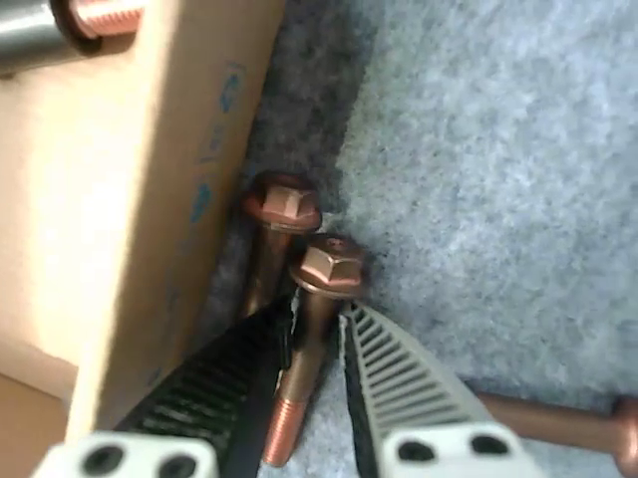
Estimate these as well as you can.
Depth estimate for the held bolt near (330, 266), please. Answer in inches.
It's about 4.0 inches away.
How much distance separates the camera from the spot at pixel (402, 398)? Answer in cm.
Close to 8.9 centimeters.
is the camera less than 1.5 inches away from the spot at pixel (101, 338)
no
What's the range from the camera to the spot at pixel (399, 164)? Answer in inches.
Somewhere near 4.3 inches.
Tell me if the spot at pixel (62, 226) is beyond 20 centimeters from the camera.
no
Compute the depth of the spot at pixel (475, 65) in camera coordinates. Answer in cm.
Around 10.0 centimeters.
